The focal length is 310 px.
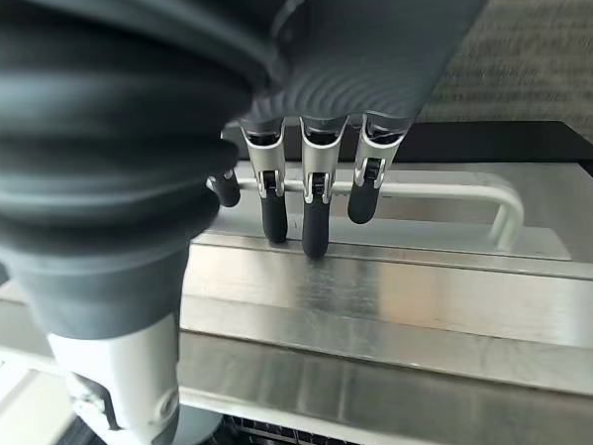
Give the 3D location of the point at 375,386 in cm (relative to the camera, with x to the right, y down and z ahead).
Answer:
(2.8, 5.9, 10.9)

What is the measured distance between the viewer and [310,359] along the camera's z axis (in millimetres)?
117

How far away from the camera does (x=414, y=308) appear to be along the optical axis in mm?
130

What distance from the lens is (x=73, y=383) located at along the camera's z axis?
63 mm

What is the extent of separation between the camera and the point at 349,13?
6.2 centimetres

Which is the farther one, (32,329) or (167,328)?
(32,329)

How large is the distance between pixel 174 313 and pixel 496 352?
0.112m

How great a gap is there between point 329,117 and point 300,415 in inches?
3.89

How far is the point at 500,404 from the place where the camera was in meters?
0.101

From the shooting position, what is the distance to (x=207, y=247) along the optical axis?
16.0cm

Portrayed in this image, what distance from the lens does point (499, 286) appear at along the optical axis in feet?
0.432

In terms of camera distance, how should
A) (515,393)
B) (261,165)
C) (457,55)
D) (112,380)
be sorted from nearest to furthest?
(112,380) < (515,393) < (261,165) < (457,55)

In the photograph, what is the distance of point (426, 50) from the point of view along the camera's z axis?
0.242 feet

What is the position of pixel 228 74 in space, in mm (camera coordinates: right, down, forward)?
(-12, -25, 55)

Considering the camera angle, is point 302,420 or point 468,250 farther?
point 468,250

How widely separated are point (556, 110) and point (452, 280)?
2.181 feet

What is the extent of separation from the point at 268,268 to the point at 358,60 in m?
0.100

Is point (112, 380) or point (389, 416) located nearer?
point (112, 380)

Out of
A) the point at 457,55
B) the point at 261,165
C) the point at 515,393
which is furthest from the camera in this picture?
the point at 457,55

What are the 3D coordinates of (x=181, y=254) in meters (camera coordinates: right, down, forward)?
(-0.024, 0.007, 0.063)

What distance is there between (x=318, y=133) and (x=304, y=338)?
0.261 ft

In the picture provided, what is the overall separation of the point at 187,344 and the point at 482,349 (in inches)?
4.52

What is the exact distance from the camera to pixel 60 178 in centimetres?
4.4
